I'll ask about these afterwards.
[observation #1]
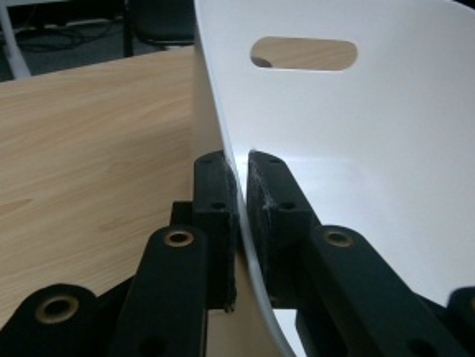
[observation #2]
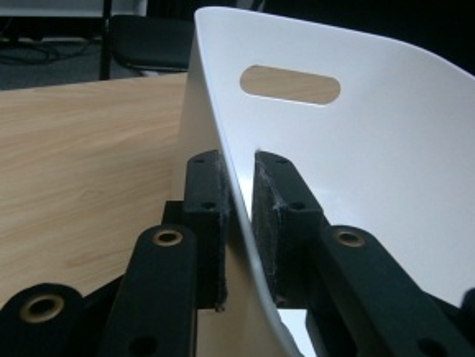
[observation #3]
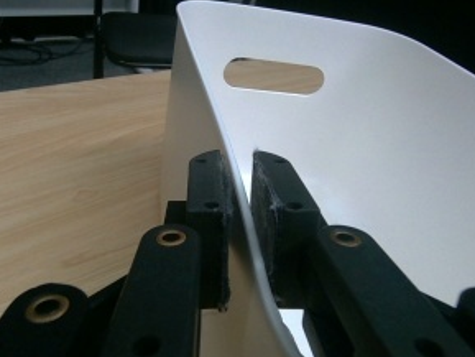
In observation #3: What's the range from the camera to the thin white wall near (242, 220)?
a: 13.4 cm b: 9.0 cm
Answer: b
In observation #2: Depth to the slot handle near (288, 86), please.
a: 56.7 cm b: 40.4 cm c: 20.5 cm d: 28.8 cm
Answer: a
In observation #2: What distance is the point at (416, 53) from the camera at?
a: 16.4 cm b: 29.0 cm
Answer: b
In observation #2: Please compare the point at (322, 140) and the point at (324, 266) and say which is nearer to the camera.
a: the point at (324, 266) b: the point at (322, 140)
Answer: a
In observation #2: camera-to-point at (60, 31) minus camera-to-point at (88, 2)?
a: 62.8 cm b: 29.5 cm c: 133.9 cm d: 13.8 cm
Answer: b
